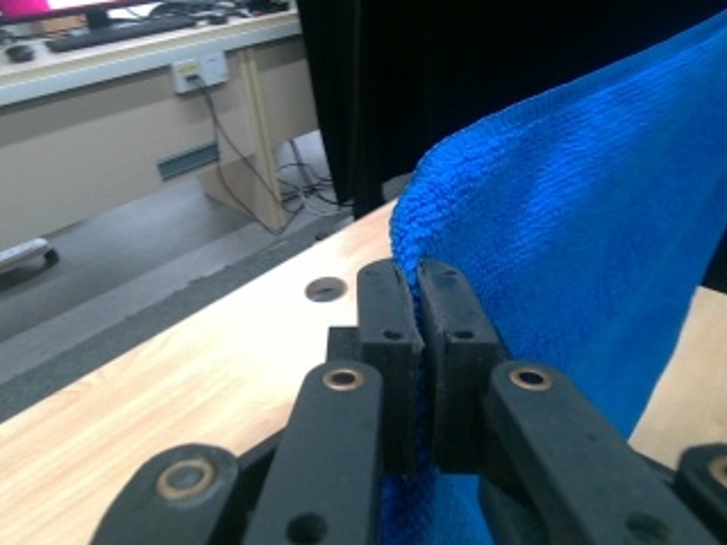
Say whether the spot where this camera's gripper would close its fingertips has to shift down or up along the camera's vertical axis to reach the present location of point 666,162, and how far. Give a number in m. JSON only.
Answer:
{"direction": "up", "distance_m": 0.048}

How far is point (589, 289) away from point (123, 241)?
199.6 centimetres

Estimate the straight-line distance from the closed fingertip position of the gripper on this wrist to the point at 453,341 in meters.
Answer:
0.038

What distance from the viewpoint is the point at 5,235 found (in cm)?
127.4

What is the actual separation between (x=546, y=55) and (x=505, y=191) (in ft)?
4.024

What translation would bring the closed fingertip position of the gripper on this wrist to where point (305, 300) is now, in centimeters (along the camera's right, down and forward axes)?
(-7.3, 2.5, 44.5)

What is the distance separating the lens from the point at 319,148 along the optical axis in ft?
7.405

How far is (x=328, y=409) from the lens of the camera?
0.063 meters

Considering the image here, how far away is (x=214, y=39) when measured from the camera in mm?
1445

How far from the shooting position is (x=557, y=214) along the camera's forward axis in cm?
15.6

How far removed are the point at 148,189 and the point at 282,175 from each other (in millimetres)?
710

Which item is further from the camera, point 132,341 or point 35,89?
point 132,341

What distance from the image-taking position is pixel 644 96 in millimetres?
168

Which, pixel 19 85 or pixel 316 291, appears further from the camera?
pixel 19 85

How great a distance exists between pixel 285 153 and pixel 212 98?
2.073 feet

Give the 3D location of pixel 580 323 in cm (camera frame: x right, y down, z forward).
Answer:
(7.4, 1.8, 17.0)

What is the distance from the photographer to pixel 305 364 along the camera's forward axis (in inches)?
18.75

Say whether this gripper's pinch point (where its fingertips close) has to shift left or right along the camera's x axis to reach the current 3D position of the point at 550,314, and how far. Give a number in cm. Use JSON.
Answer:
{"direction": "right", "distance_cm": 5.4}

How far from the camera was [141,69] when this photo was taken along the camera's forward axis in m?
1.331

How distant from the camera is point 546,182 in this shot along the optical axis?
152mm

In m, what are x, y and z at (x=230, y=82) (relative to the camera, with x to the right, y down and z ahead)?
(-0.422, -0.602, 1.553)

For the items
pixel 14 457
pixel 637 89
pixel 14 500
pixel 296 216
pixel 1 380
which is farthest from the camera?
pixel 296 216

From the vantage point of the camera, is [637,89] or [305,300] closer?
[637,89]

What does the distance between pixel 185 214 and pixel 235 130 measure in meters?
0.561

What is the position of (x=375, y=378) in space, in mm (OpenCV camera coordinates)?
(2, 15, 70)

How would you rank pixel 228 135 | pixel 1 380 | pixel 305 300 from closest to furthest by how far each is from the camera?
1. pixel 305 300
2. pixel 1 380
3. pixel 228 135

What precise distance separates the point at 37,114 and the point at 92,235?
820 millimetres
